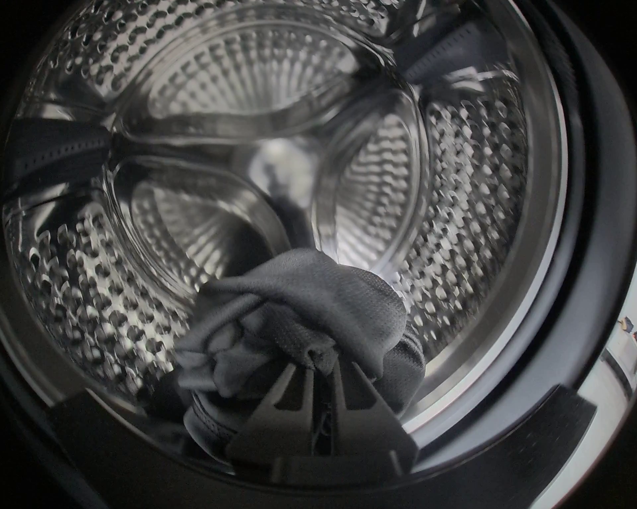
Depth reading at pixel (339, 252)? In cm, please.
About 25.6 cm.

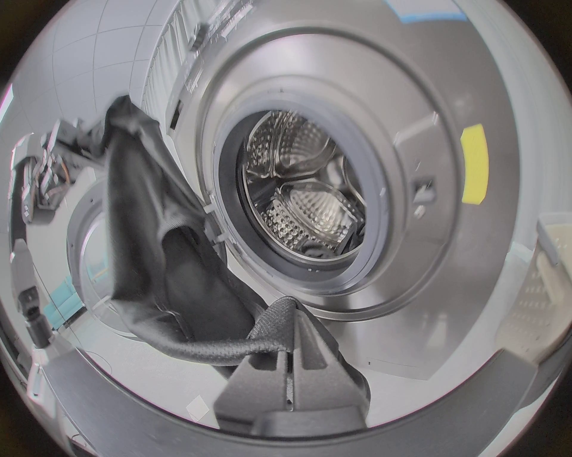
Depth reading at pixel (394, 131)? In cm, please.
About 10.0 cm.

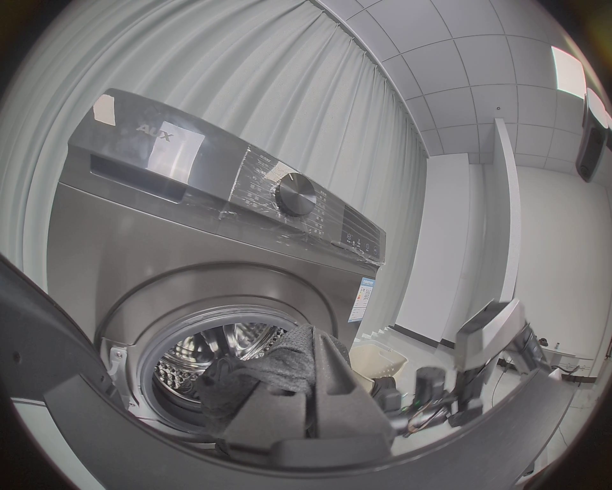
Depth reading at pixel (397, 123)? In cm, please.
About 149.9 cm.

